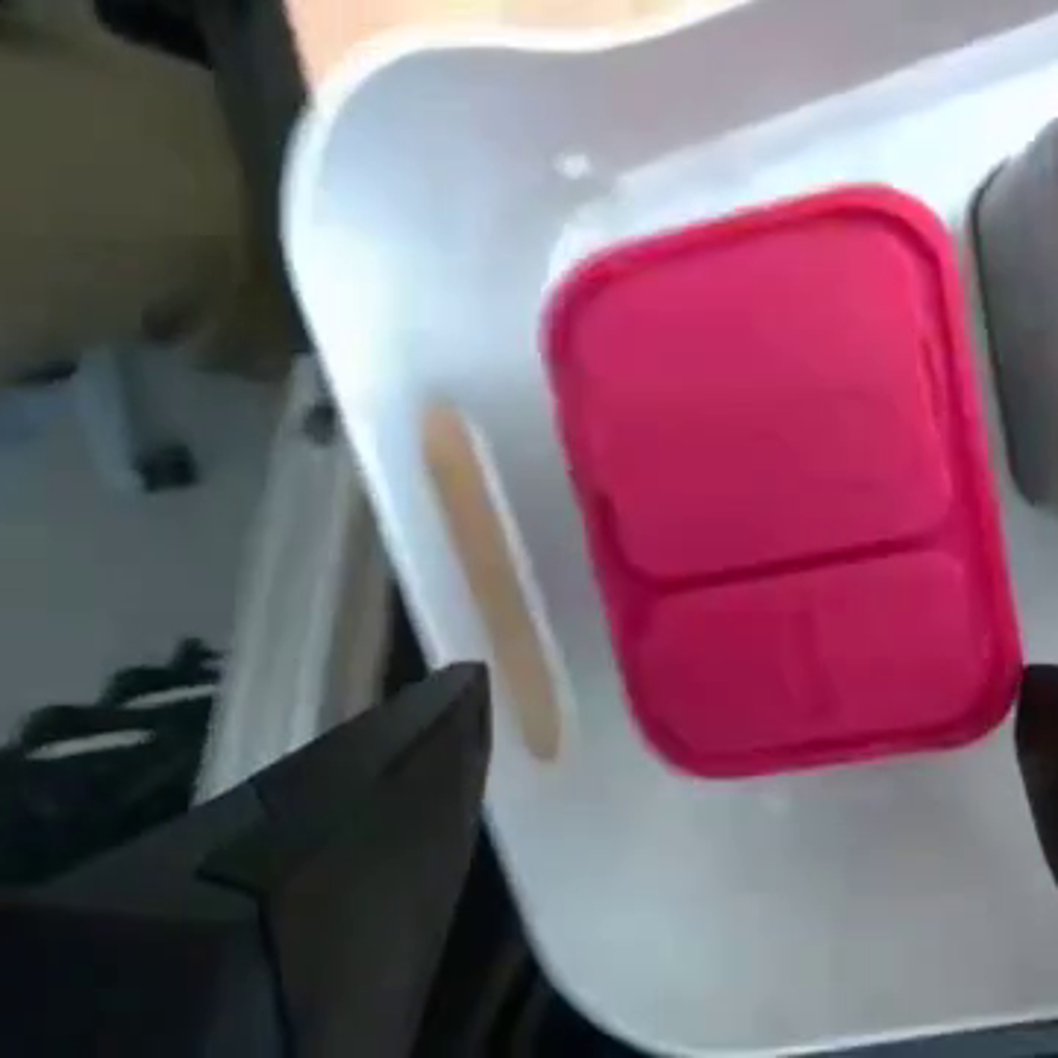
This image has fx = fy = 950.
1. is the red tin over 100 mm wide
No.
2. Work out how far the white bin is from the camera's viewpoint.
About 130 mm.
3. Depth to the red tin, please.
About 108 mm.
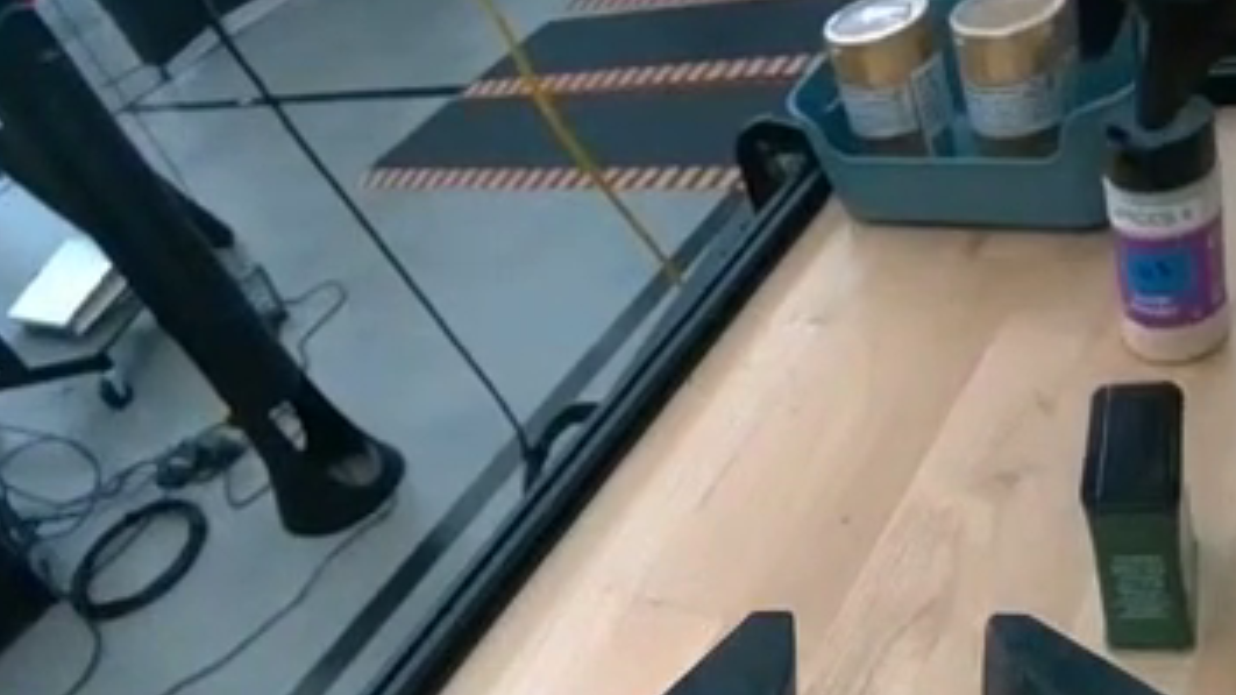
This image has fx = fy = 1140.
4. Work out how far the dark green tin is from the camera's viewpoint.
About 360 mm.
